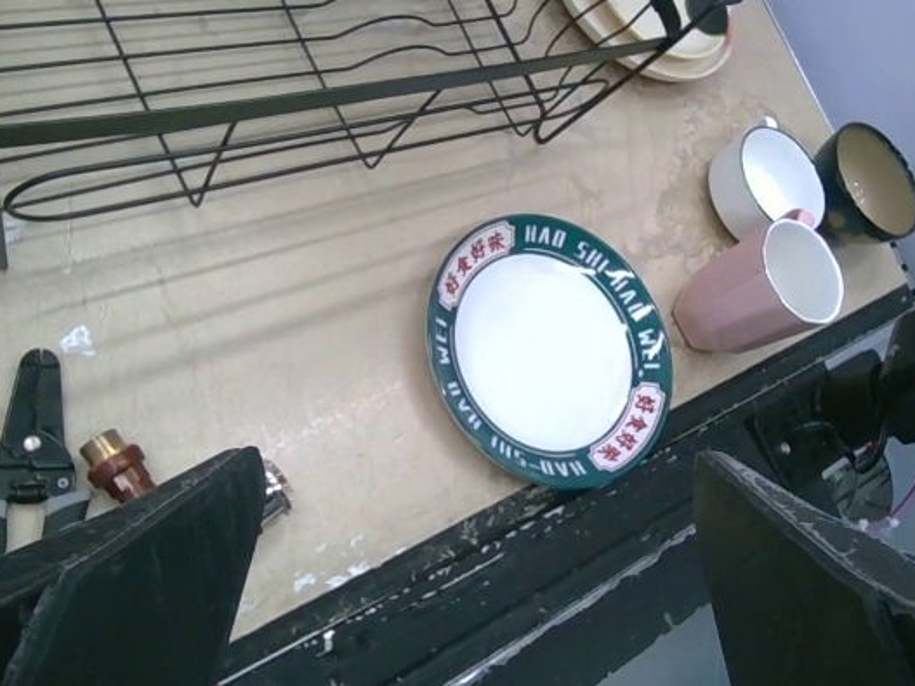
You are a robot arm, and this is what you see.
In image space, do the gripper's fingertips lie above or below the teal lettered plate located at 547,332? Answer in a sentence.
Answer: In the camera image, the gripper's fingertips are below the teal lettered plate located at 547,332.
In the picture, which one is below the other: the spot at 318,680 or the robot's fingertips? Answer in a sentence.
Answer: The spot at 318,680 appears below the robot's fingertips in the picture.
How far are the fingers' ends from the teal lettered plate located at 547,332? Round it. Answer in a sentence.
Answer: Measured from the fingertips, the teal lettered plate located at 547,332 is 0.40 m away.
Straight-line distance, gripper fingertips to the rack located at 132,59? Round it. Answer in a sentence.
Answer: The rack located at 132,59 sits 0.44 m from the gripper's fingertips.
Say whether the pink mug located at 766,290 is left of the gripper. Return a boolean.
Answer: false
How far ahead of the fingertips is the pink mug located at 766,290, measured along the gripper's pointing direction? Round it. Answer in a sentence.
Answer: The fingertips would draw even with the pink mug located at 766,290 after a forward move of 0.29 m.
